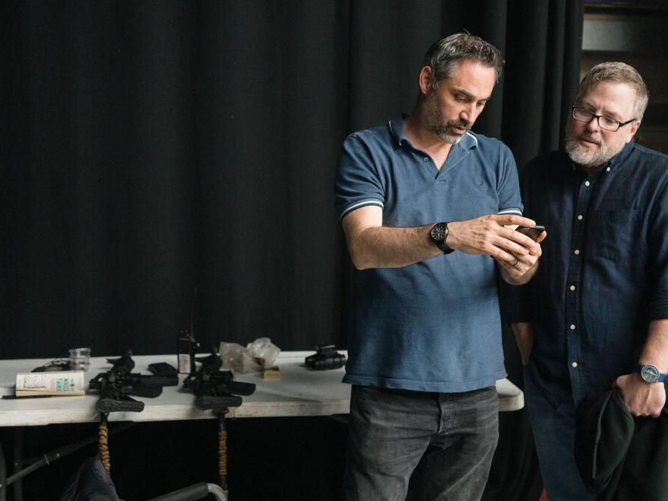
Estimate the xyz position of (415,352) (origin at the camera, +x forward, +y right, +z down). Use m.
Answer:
(1.90, 0.19, 0.24)

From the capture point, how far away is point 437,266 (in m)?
1.92

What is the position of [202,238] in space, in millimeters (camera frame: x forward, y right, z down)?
(3425, -547, -50)

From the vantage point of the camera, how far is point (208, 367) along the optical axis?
265 centimetres

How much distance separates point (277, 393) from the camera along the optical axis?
99.6 inches

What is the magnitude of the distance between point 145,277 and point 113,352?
1.10 feet

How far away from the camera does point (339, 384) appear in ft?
8.67

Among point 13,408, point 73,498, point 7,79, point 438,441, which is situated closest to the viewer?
point 73,498

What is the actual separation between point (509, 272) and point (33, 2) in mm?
2273

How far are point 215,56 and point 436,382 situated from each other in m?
1.98

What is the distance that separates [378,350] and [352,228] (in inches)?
11.9

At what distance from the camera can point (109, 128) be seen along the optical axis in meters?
3.33

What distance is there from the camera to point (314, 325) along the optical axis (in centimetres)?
350

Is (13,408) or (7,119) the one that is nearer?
(13,408)

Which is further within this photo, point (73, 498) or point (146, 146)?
point (146, 146)

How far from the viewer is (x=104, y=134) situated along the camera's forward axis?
10.9 feet

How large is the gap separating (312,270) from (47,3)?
4.92ft

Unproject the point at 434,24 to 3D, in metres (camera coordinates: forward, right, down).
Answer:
(3.48, 0.43, -0.98)

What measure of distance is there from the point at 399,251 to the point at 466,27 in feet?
6.79

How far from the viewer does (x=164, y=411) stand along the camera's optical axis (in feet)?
7.80

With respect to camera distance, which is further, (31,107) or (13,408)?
(31,107)

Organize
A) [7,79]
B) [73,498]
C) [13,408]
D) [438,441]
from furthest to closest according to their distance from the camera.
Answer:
1. [7,79]
2. [13,408]
3. [438,441]
4. [73,498]

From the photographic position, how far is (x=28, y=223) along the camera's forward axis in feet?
10.8
